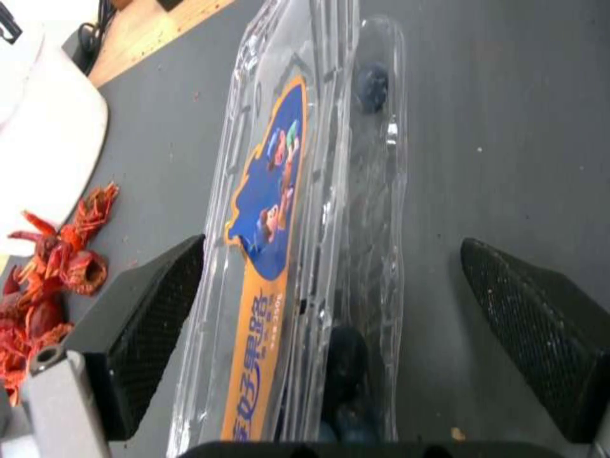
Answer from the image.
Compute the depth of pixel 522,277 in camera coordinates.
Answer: About 8.6 centimetres.
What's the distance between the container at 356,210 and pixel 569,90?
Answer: About 10.0 centimetres.
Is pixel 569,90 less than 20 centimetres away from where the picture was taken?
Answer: Yes.
